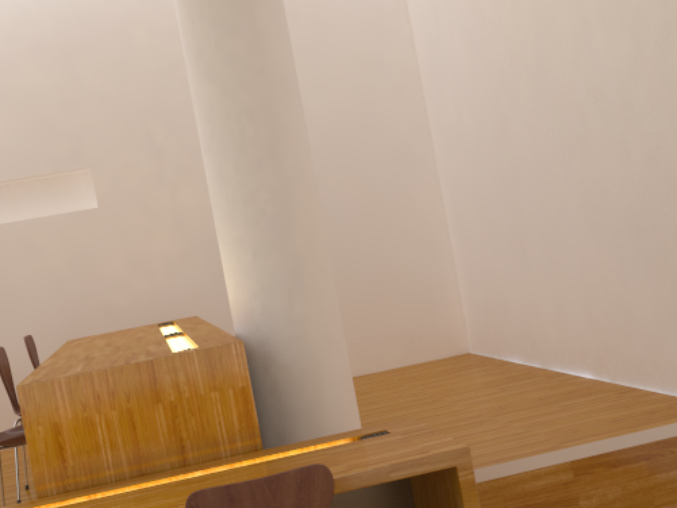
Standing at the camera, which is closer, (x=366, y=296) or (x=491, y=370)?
(x=491, y=370)

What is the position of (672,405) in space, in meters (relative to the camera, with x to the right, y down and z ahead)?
(1.34, 0.61, 4.74)

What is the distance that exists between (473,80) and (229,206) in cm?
269

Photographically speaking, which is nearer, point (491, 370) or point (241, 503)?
point (241, 503)

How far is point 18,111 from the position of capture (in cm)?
761

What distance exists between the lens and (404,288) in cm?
799

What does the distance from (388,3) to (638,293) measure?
11.6 feet

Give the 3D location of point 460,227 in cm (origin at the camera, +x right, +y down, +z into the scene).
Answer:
(79, -17, 776)

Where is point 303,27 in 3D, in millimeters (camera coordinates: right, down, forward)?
(-230, -1495, 7919)

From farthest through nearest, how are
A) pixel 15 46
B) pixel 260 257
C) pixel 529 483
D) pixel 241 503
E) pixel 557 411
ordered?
pixel 15 46, pixel 557 411, pixel 260 257, pixel 529 483, pixel 241 503

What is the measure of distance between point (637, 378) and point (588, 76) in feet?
4.51

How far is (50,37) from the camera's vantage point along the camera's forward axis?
7.65 meters

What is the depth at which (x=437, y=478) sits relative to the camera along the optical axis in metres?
3.75

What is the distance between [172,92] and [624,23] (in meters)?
3.72

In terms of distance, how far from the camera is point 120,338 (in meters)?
6.11

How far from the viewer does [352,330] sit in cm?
792

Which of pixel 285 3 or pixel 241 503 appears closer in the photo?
pixel 241 503

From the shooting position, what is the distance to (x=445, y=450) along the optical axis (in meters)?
3.48

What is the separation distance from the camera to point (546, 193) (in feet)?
19.9

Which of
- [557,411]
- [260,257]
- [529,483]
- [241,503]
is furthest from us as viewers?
[557,411]

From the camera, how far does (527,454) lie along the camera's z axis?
434 centimetres

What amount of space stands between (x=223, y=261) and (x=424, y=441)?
1.38m

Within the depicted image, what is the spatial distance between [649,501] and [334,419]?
1.22 metres
